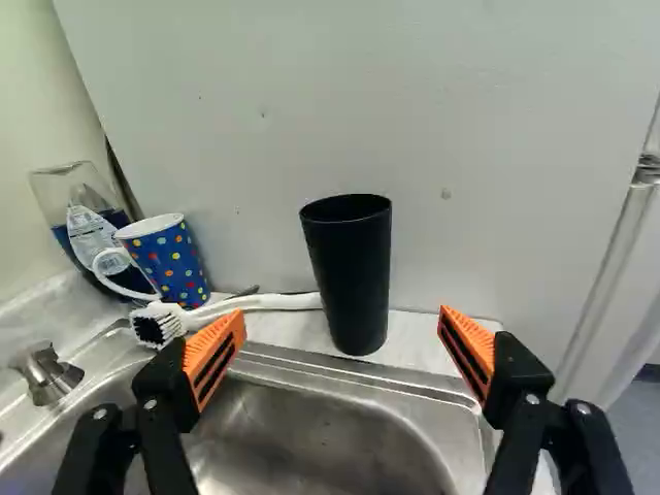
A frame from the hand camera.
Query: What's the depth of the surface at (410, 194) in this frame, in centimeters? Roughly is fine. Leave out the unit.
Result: 27
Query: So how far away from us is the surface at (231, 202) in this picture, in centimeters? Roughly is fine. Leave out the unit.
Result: 35
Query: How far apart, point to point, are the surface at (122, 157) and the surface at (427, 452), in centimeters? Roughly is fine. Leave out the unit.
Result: 55
